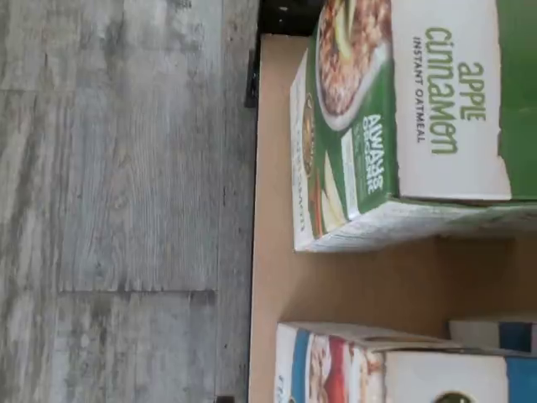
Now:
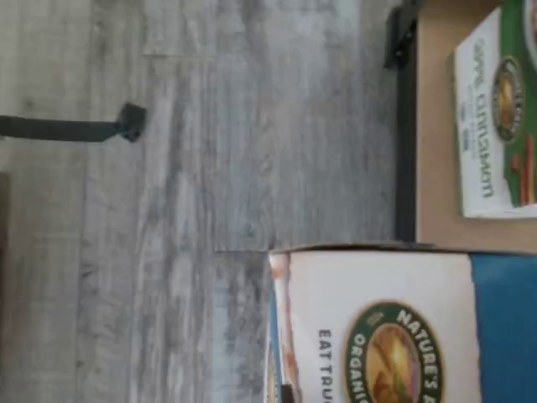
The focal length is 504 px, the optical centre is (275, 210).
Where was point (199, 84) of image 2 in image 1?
[55, 118]
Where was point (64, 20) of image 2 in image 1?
out of view
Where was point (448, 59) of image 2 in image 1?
[287, 98]
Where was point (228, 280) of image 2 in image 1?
[72, 322]
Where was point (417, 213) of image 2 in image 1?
[253, 249]
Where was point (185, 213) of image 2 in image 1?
[31, 250]
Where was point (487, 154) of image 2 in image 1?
[301, 188]
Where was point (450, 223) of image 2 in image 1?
[285, 259]
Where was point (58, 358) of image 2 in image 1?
out of view
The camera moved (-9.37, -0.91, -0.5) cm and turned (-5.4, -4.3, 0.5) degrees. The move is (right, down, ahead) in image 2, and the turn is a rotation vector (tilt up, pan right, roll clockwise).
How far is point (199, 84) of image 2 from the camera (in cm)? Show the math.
In image 1: (55, 118)
Lens distortion: small
Without the rotation = (55, 118) rotated by (5.4, 4.3, -0.5) degrees = (94, 73)
Shift in x = 94 - 199 = -105 px
Pixels from centre = 94 - 275 = -181 px
Depth = (focal length · move right - pixels from centre · move ahead) / shift = (504 · (-9.37) - (-181) · (-0.5)) / (-105) = (-4722.48 - 90.5) / (-105) = -4812.98 / (-105) = 45.8 cm
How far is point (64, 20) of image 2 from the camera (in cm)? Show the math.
In image 1: out of view, so can't triangulate
Depth ≈ 47.1 cm
